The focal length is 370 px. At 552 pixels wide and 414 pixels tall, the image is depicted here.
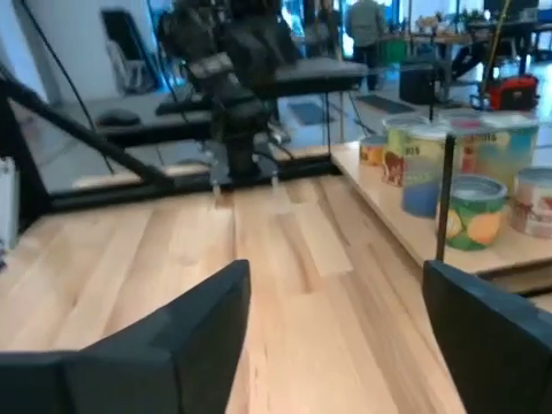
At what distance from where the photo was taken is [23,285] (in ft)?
1.595

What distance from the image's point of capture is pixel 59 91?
4.681m

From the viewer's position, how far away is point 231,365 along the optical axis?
0.089m

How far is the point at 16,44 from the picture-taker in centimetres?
435.8

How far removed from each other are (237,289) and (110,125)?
39.25 inches

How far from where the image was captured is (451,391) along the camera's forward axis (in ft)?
0.905

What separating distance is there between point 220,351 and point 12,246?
0.633m

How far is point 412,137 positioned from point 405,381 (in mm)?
254

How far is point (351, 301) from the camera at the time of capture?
1.257 feet

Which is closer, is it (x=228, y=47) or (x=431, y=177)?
(x=431, y=177)

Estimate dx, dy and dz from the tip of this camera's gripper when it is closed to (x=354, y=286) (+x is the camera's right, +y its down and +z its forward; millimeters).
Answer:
(67, 69, 296)

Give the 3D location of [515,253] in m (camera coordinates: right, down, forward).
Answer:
(0.236, 0.046, 0.345)

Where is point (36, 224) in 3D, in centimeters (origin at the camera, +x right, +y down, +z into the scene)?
(-39.5, 3.0, 64.8)

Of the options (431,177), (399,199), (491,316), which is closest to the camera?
(491,316)

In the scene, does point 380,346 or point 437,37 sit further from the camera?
point 437,37

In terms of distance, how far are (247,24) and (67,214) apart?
0.462m

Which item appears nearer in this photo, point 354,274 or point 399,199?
point 354,274

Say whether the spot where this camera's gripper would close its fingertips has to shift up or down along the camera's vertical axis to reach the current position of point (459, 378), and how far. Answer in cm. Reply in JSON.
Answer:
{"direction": "down", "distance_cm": 2.1}

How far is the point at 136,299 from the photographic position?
43.3 cm

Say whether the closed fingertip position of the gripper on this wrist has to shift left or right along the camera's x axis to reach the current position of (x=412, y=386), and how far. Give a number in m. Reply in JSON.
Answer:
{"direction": "right", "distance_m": 0.089}

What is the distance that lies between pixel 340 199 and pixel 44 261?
438 mm

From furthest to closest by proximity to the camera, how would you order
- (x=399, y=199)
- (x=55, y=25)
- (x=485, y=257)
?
(x=55, y=25) → (x=399, y=199) → (x=485, y=257)

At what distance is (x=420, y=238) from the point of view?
0.393 m

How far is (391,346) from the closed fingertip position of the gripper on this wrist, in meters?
0.255

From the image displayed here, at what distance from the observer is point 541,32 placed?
4184mm

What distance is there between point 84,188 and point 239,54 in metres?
0.455

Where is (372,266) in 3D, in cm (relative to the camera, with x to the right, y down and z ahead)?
(11.5, 7.0, 43.3)
